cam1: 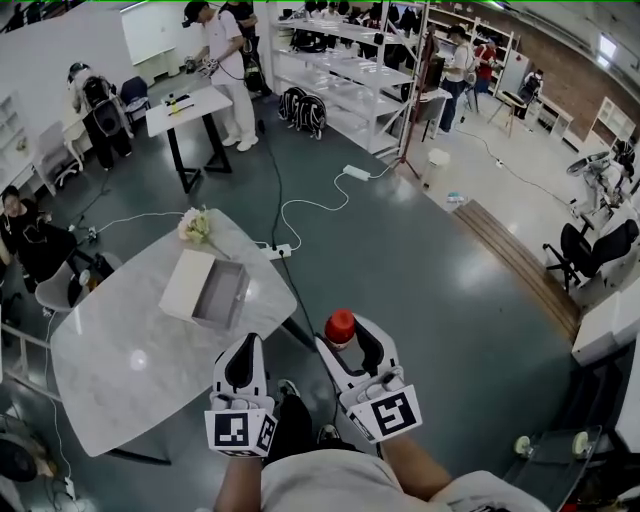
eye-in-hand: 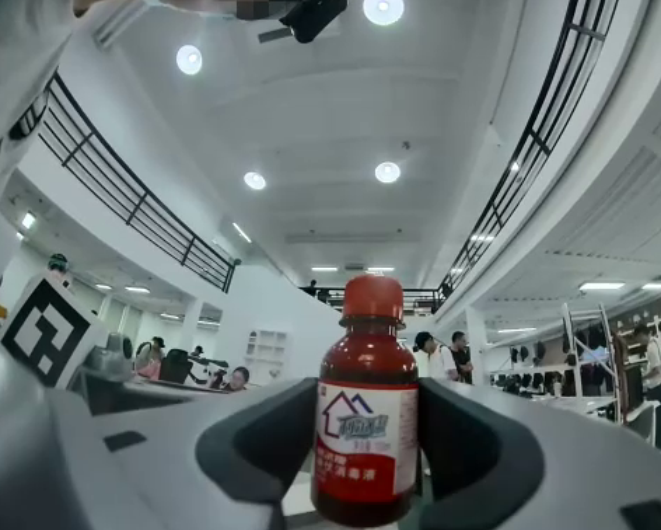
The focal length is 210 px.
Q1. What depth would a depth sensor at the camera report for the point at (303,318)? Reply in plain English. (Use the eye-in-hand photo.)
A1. Around 15.1ft.

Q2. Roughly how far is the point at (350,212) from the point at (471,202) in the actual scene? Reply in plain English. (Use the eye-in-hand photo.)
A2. 11.6ft or so.

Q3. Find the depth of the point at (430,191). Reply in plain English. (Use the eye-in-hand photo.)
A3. About 17.2ft from the camera.

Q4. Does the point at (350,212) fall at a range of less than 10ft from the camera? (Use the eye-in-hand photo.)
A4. No

